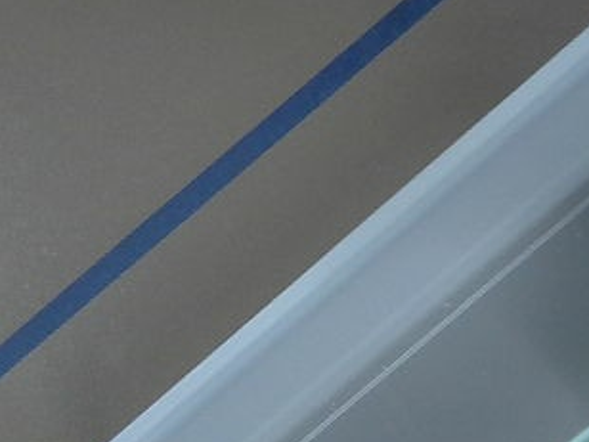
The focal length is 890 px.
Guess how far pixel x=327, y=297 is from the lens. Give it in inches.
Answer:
8.6 in
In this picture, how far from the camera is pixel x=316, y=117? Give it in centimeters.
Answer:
32.1 cm
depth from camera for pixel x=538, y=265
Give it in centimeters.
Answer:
28.6 cm
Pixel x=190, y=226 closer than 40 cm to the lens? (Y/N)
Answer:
Y
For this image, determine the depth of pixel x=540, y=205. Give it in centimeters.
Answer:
28.4 cm
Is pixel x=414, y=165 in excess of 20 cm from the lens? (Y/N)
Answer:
Y
